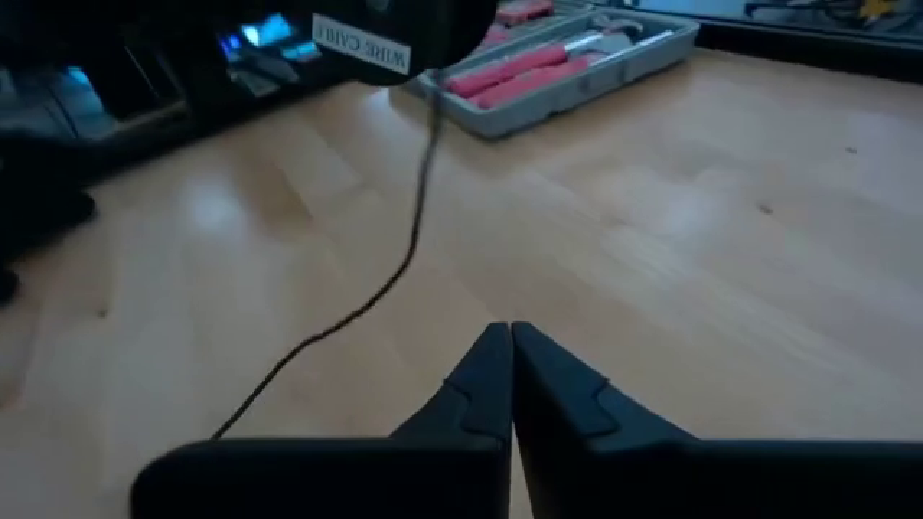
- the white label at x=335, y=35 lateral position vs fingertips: 5.6 centimeters to the left
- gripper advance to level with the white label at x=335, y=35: 8.3 centimeters
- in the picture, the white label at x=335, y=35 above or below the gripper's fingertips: above
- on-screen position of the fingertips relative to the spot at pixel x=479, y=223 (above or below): below
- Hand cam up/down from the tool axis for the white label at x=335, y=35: up
